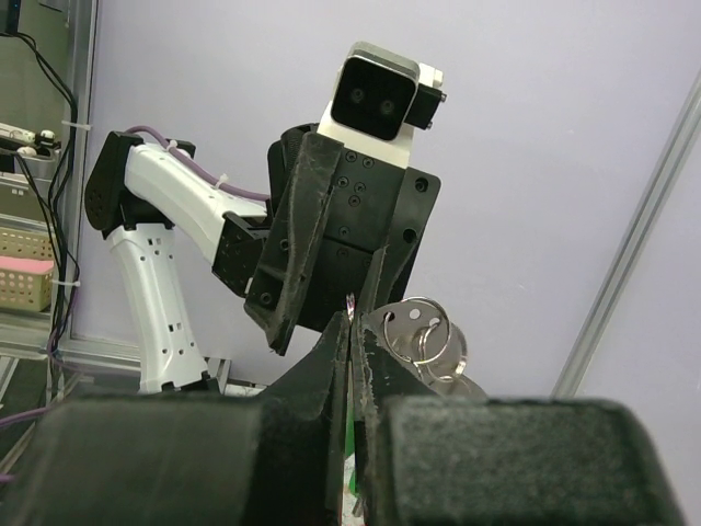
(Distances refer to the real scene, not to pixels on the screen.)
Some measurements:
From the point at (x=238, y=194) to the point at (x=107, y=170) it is 167 mm.
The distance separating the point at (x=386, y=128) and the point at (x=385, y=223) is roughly 57 mm.
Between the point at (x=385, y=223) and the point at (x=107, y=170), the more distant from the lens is the point at (x=107, y=170).
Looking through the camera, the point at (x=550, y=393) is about 964 mm away.
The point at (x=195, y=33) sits 649 mm from the camera.
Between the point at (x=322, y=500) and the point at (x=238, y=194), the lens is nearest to the point at (x=322, y=500).
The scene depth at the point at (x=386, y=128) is 247 mm.
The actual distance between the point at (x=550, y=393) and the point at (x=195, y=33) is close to 993 mm.
